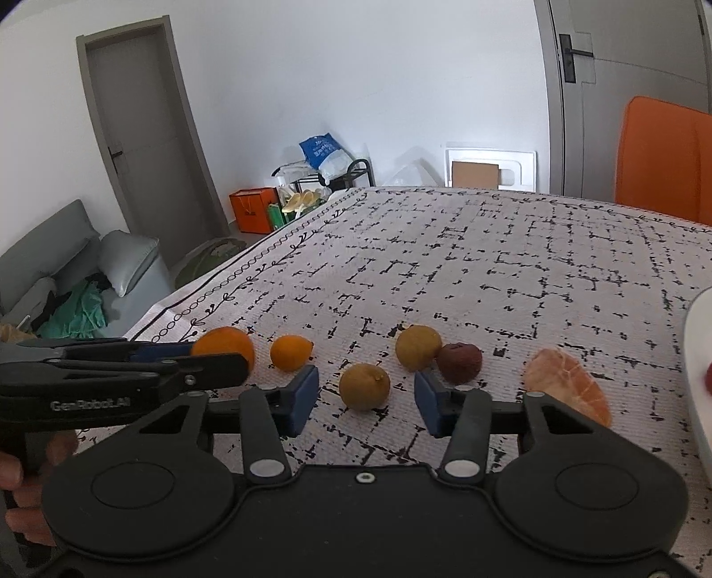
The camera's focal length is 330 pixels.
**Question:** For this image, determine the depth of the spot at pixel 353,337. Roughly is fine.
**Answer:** About 23cm

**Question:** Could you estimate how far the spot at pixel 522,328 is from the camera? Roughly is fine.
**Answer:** About 20cm

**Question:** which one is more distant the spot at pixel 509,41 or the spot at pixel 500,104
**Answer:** The spot at pixel 500,104

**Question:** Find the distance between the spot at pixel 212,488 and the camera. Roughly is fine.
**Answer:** About 5cm

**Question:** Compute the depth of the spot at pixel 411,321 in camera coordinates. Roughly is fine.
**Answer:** About 22cm

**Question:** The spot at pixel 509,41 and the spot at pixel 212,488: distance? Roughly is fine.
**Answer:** About 168cm

